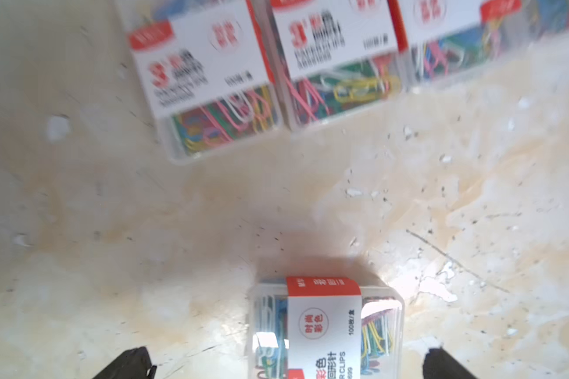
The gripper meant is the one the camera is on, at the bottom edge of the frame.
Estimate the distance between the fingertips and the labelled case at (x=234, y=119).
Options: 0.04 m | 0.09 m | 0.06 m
0.09 m

